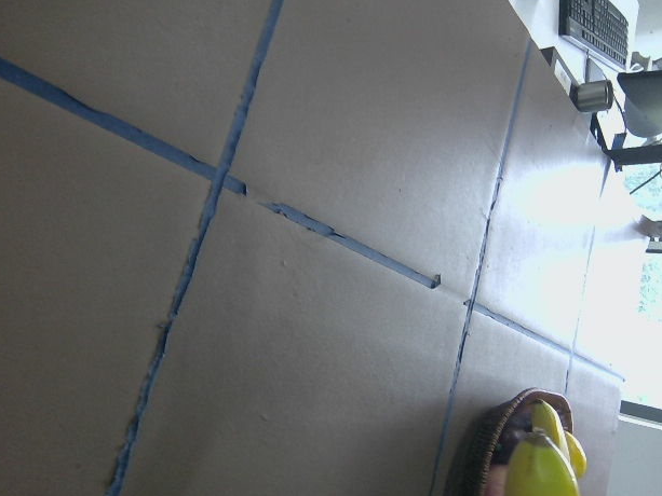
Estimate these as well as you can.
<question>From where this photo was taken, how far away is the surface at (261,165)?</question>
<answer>15.2 inches</answer>
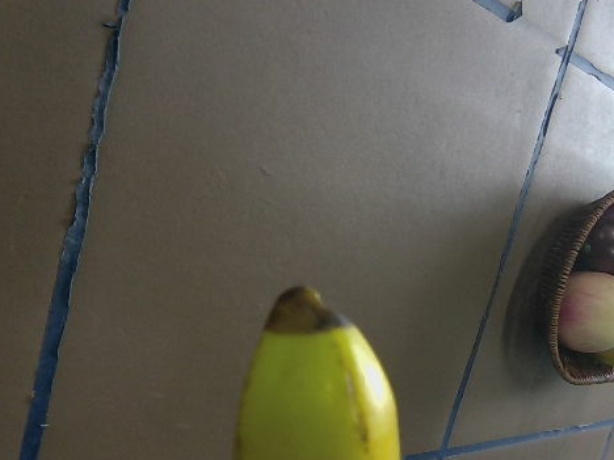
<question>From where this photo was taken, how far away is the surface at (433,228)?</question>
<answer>19.6 inches</answer>
